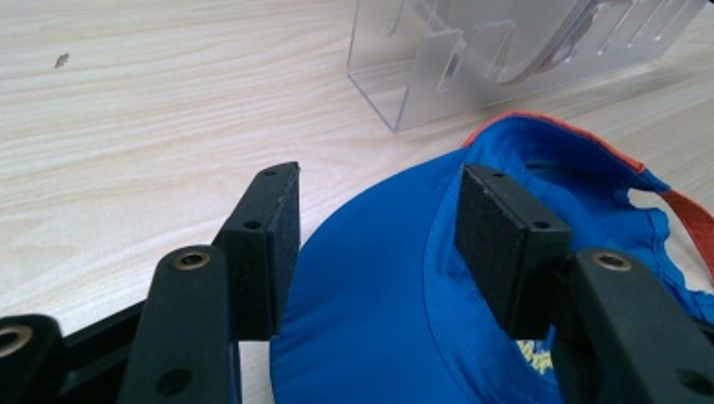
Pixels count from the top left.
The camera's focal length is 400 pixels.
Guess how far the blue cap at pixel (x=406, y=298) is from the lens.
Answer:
6.5 in
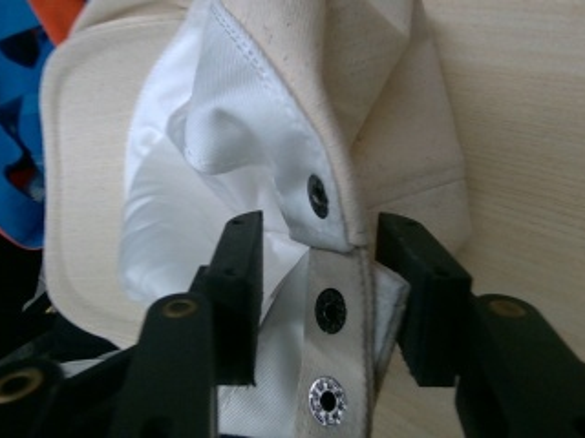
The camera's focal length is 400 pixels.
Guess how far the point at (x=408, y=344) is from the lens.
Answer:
3.1 in
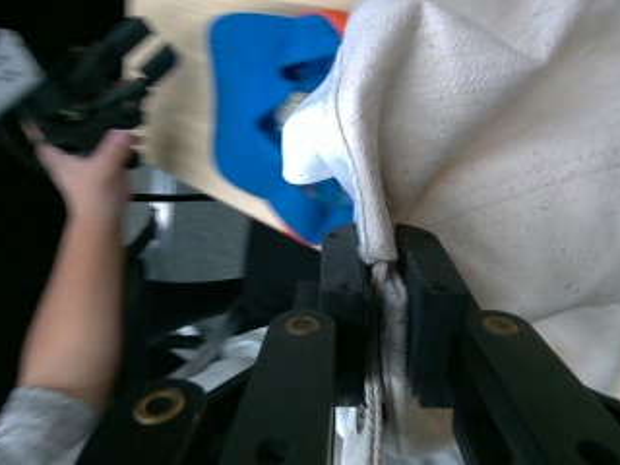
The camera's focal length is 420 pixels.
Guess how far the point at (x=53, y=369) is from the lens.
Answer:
17.7 in
